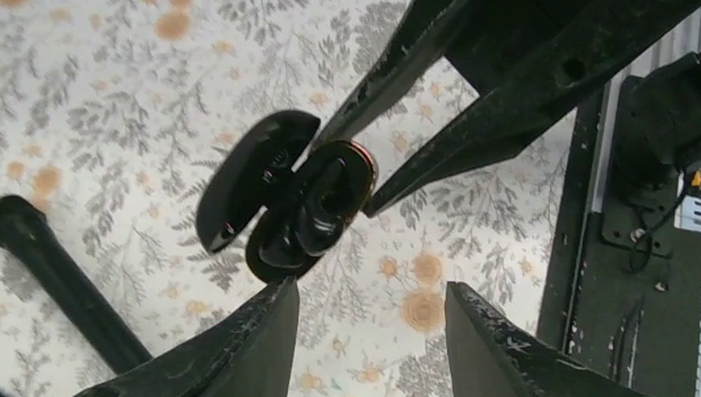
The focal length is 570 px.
Assess if point (37, 182) is at a larger distance from the camera than point (478, 120).
a) No
b) Yes
b)
How far is point (683, 200) from me, looking through this camera?
a) 56.4 centimetres
b) 112.3 centimetres
c) 223.6 centimetres
d) 445.1 centimetres
a)
am i right that point (74, 172) is further from camera than point (170, 360)
a) No
b) Yes
b)
